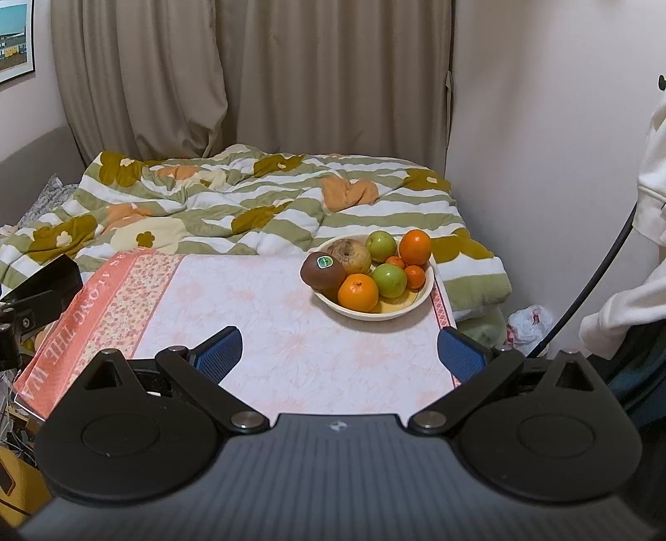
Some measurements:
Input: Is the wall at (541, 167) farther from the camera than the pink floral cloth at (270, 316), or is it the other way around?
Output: the wall
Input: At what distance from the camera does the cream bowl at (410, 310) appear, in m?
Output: about 0.422 m
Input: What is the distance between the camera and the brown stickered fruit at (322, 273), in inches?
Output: about 16.9 in
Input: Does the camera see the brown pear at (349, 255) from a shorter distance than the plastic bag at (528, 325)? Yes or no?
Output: yes
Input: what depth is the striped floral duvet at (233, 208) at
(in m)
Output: about 1.035 m
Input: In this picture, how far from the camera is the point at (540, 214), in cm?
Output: about 77.6 cm
